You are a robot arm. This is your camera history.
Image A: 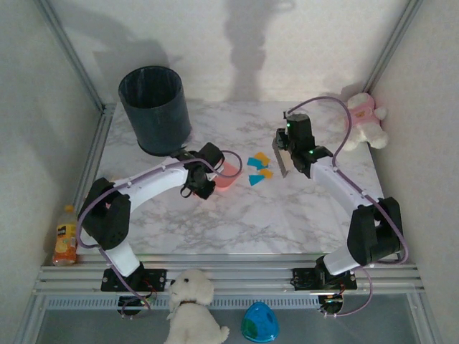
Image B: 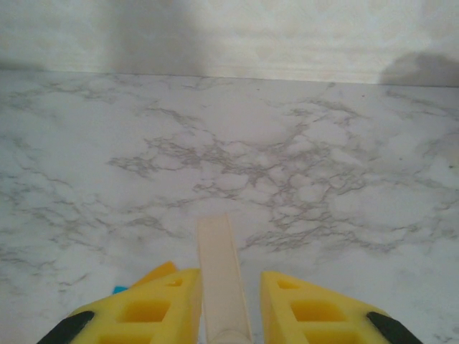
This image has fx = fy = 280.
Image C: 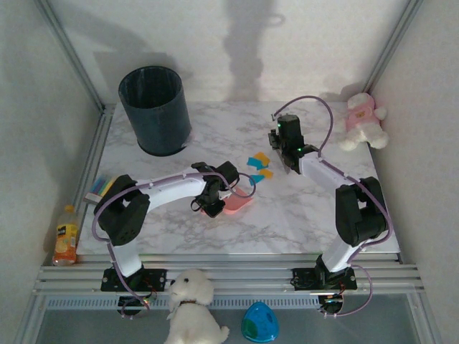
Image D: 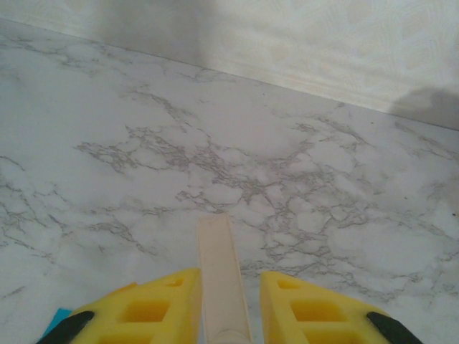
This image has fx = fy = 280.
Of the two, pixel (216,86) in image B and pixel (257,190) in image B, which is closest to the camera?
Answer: pixel (257,190) in image B
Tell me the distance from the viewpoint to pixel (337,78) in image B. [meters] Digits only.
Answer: 0.430
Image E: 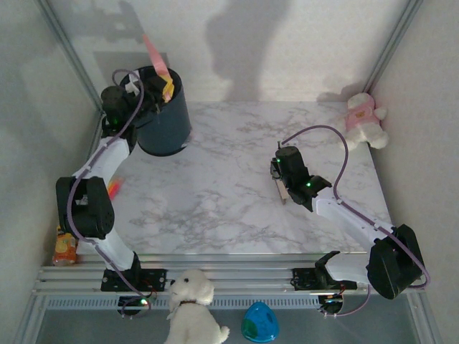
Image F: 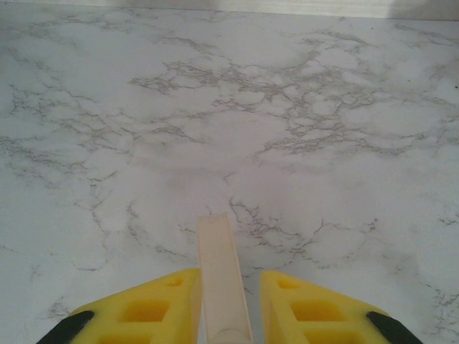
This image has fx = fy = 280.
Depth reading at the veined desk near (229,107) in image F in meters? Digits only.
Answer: 0.349
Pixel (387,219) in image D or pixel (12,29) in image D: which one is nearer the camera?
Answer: pixel (387,219) in image D
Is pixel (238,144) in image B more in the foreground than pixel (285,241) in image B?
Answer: No.
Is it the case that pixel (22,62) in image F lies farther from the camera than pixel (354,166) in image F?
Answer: Yes.
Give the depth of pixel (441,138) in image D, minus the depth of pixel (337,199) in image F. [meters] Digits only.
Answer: 0.111
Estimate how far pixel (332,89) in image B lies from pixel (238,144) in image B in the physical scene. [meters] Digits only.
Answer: 0.179
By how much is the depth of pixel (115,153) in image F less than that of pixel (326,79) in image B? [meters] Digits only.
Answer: 0.118
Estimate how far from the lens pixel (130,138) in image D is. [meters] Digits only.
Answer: 0.307
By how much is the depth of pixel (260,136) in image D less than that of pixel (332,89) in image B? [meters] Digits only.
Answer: 0.086
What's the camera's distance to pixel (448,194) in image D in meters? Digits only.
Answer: 0.348
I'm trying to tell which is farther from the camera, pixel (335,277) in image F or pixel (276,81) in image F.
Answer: pixel (276,81) in image F
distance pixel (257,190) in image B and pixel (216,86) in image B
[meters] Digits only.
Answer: 0.188
